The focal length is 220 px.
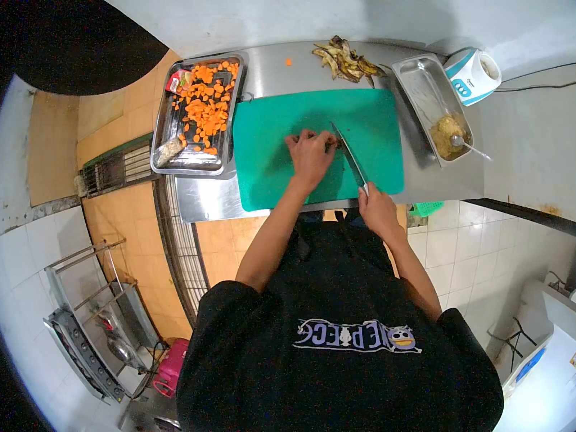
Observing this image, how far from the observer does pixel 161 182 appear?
4.633 feet

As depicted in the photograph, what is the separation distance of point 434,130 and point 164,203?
1.644 metres

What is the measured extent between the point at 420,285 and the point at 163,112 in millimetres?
814

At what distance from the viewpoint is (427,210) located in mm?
1167

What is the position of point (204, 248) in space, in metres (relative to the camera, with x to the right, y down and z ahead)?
(-0.579, 0.219, 1.441)

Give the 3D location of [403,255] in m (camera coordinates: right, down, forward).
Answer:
(0.242, 0.084, 0.417)

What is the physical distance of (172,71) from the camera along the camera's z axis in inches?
19.91

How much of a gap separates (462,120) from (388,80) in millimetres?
259

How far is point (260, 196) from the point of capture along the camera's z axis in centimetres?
58.1

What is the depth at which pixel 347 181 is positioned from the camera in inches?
22.02

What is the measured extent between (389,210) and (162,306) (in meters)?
1.861

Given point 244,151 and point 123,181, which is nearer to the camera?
point 244,151

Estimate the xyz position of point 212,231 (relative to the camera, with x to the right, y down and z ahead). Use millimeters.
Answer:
(-504, 100, 1409)

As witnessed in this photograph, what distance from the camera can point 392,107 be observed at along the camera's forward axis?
50.7cm

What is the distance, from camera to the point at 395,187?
55.1cm

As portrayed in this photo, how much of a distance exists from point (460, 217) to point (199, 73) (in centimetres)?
178.1

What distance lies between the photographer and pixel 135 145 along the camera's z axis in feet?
4.805

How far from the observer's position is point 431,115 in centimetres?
49.9

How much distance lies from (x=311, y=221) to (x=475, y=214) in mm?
1578

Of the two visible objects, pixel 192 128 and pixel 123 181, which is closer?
pixel 192 128
